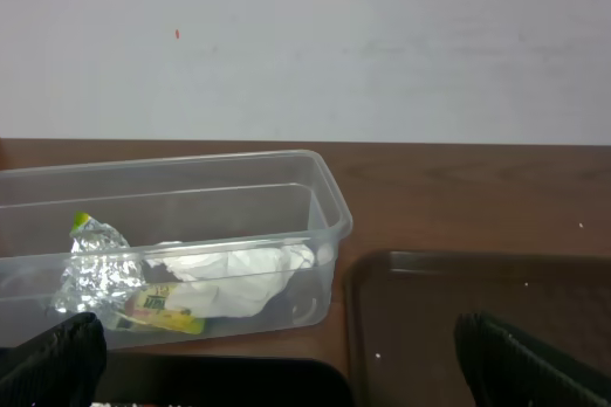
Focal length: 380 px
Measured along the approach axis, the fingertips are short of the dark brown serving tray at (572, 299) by 0.175 metres.
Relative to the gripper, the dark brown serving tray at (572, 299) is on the right.
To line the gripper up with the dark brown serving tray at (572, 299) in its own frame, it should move 0.247 metres to the right and 0.144 metres down.
